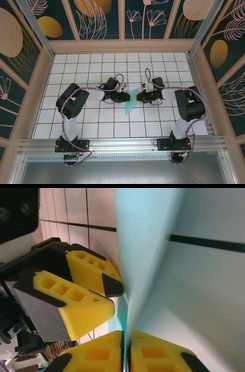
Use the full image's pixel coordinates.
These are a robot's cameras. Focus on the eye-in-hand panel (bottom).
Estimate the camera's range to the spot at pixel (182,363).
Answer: 5.5cm
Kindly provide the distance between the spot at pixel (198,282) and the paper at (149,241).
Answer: 4.6cm
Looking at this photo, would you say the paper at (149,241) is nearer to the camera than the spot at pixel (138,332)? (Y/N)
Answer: N
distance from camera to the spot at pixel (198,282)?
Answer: 8.3cm
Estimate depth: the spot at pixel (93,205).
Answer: 17.5cm
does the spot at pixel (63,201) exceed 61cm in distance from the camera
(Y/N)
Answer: N
